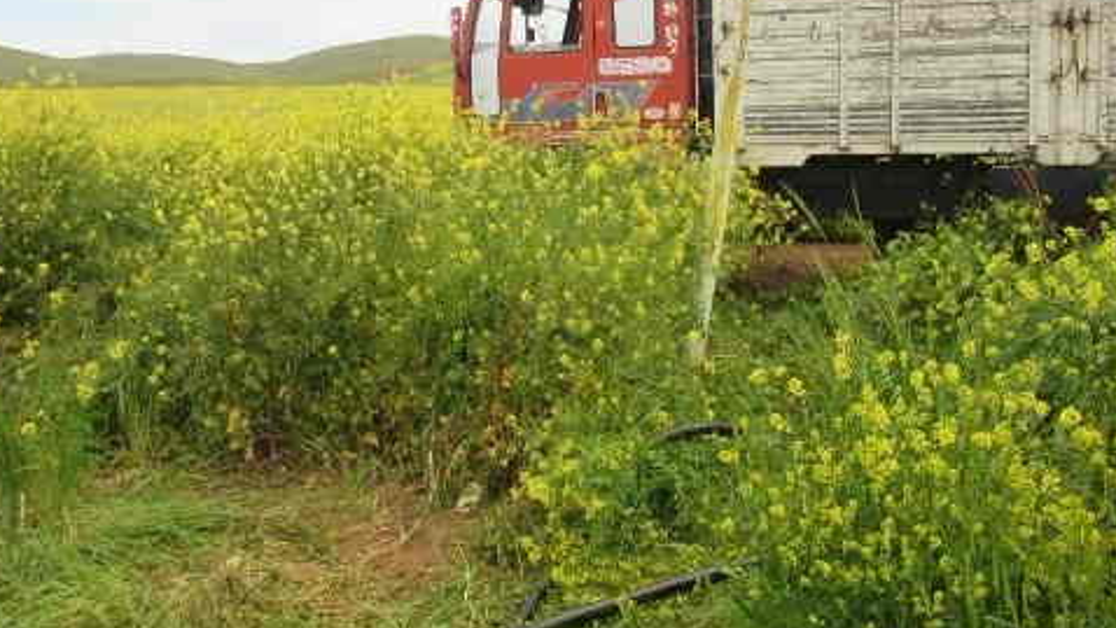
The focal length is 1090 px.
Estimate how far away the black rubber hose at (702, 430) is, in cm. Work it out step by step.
Endpoints: (662, 435), (735, 427)
True size ≈ 25.3 cm
Size in the image = √((735 − 662)² + (435 − 427)²) = 73 px
Distance from the camera = focal length × true size / size in the image = 1090 × 25.3 / 73 = 377.8 cm
